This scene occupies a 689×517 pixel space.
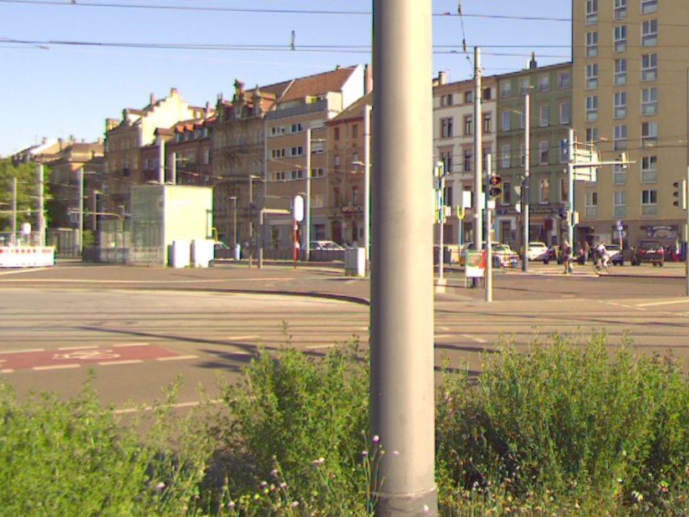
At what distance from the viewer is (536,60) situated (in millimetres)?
72754

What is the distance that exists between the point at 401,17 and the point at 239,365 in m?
7.24

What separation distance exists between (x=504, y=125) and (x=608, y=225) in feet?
49.8

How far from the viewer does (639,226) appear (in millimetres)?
64621

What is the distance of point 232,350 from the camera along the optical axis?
451 inches

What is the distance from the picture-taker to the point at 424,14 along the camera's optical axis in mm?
3527

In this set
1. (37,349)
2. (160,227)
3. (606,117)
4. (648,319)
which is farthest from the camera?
(606,117)

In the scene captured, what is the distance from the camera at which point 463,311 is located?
16337 millimetres

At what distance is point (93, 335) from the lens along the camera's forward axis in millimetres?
13756

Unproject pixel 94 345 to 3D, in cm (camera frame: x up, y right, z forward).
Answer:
(-115, -336, 1253)

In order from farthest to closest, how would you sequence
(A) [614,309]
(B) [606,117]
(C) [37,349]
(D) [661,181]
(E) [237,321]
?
(B) [606,117]
(D) [661,181]
(A) [614,309]
(E) [237,321]
(C) [37,349]

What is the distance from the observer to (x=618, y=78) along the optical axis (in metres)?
66.0

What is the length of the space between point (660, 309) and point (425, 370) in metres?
8.55

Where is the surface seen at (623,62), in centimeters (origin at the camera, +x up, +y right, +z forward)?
(1575, 2309, 6541)

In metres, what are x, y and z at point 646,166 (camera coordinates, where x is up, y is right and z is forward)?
(7.28, 24.59, 64.01)

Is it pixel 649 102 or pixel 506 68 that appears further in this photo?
pixel 506 68

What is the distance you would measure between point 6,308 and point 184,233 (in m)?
27.4

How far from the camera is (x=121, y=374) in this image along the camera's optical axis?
984 cm

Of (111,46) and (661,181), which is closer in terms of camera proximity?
(111,46)

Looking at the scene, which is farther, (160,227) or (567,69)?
(567,69)

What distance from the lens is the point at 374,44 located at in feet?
11.6

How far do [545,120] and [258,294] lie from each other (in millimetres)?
55458

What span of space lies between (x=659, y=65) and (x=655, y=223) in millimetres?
12386
